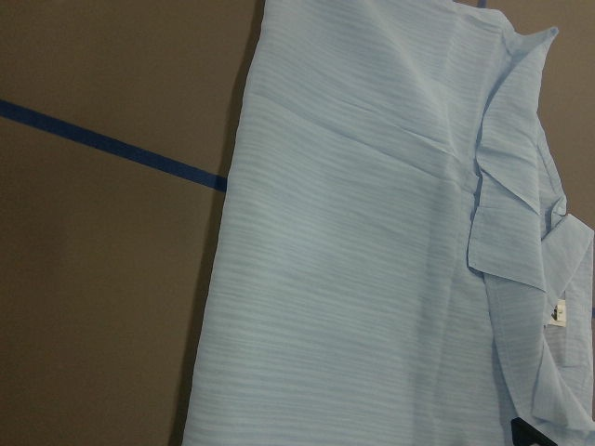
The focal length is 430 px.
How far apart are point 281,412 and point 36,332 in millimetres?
157

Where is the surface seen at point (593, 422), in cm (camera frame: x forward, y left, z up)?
(39.5, -27.2, -18.1)

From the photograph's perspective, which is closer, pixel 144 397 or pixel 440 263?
pixel 144 397

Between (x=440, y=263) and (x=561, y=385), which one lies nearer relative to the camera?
(x=440, y=263)

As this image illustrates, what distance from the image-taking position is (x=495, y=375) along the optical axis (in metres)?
0.364

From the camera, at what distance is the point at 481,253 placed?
0.377 meters

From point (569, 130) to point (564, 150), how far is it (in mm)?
25

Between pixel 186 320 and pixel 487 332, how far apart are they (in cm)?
25.0

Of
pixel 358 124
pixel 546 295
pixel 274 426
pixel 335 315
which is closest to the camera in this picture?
pixel 274 426

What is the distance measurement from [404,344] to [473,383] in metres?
0.074

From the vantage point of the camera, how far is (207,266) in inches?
11.27

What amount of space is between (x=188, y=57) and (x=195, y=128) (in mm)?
52

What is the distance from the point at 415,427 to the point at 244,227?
199mm

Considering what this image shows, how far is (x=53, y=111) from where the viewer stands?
0.869 feet

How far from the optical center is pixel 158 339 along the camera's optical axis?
10.55 inches

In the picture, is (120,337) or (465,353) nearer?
(120,337)

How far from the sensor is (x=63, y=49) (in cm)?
27.2

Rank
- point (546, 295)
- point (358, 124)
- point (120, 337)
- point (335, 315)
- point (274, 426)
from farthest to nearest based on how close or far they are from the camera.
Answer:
point (546, 295) > point (358, 124) > point (335, 315) > point (274, 426) > point (120, 337)

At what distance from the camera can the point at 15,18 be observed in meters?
0.264

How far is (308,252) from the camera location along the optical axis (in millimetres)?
311

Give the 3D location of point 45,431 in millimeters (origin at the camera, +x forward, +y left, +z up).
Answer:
(238, 140, -114)

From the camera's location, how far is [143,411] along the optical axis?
258 mm

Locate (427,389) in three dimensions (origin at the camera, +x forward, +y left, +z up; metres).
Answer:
(0.336, -0.100, -0.128)
